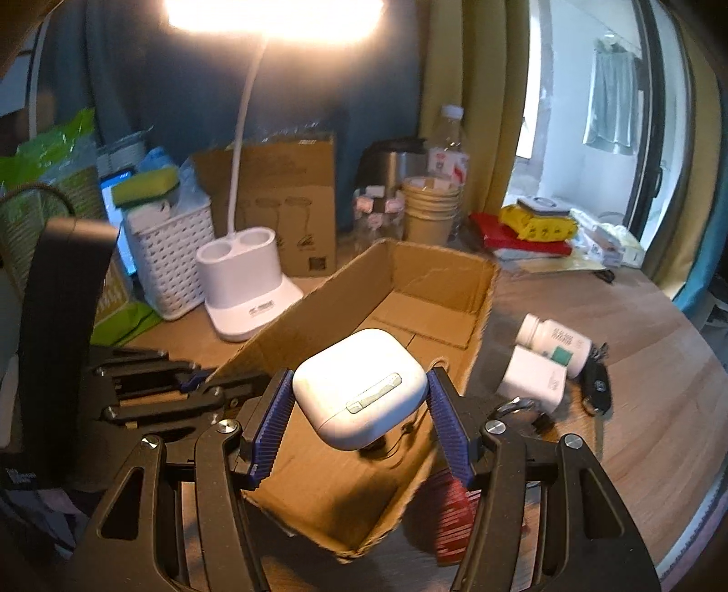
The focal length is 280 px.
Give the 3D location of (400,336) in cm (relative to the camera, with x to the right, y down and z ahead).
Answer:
(3.9, 3.7, 26.9)

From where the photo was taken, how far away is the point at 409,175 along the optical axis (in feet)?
1.183

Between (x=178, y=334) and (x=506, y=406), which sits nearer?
(x=506, y=406)

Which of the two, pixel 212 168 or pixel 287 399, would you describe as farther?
pixel 212 168

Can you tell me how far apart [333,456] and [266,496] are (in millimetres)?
55

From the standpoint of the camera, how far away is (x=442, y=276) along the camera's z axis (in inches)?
11.37

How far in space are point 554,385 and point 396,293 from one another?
0.199 meters

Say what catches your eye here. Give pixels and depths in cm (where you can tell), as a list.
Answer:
- white charger (533,378): 19.2 cm
- black key fob (596,387)
- white pill bottle (555,342): 21.1 cm
- red can (455,519): 9.9 cm
- white earbud case (360,387): 10.5 cm

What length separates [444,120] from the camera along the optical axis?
13.44 inches

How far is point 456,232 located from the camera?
0.427 meters

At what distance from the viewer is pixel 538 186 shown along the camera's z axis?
184.3cm

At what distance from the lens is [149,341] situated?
249mm

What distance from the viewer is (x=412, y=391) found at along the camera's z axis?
105mm

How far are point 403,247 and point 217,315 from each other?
0.212m

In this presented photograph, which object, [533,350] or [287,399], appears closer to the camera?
[287,399]

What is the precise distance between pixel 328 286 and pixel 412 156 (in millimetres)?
238

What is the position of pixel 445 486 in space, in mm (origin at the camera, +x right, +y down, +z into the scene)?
(44, 96, 115)

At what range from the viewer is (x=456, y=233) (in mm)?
432
